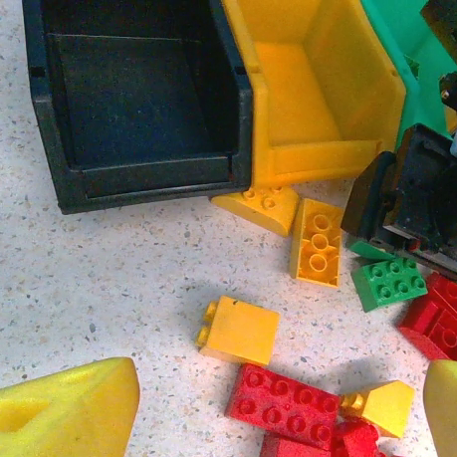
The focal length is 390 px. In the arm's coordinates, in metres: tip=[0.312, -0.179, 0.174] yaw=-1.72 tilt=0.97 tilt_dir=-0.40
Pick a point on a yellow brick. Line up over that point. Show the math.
Yellow brick: pixel (238, 334)
Where the gripper would land: (189, 407)
Gap right in the picture ≈ 0.019 m
Gap up in the picture ≈ 0.039 m
Picture right, in the arm's axes = (cos(yaw), sin(yaw)) = (cos(-1.72), sin(-1.72)) = (-0.149, -0.989)
Picture up, in the arm's axes = (-sin(yaw), cos(yaw)) = (0.989, -0.149)
Move = gap right × picture right + gap up × picture up = 0.019 × (-0.149, -0.989) + 0.039 × (0.989, -0.149) = (0.036, -0.025) m
Target = tip + move = (0.312, -0.179) + (0.036, -0.025) = (0.348, -0.204) m
Length of the move = √(0.036² + (-0.025)²) = 0.044 m
Lined up before the move (within 0.02 m)? 0.044 ≥ 0.02, so no
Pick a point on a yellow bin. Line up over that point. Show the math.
Yellow bin: pixel (329, 89)
Where the gripper would land: (189, 407)
Gap right in the picture ≈ 0.095 m
Gap up in the picture ≈ 0.270 m
Picture right, in the arm's axes = (cos(yaw), sin(yaw)) = (cos(-1.72), sin(-1.72)) = (-0.149, -0.989)
Picture up, in the arm's axes = (-sin(yaw), cos(yaw)) = (0.989, -0.149)
Move = gap right × picture right + gap up × picture up = 0.095 × (-0.149, -0.989) + 0.270 × (0.989, -0.149) = (0.253, -0.134) m
Target = tip + move = (0.312, -0.179) + (0.253, -0.134) = (0.565, -0.313) m
Length of the move = √(0.253² + (-0.134)²) = 0.286 m
Lined up before the move (within 0.02 m)? 0.286 ≥ 0.02, so no
